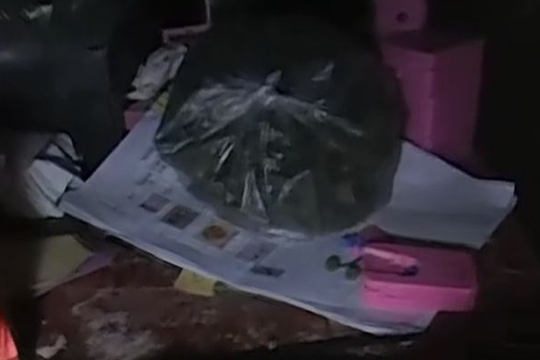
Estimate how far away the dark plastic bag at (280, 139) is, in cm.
55.2
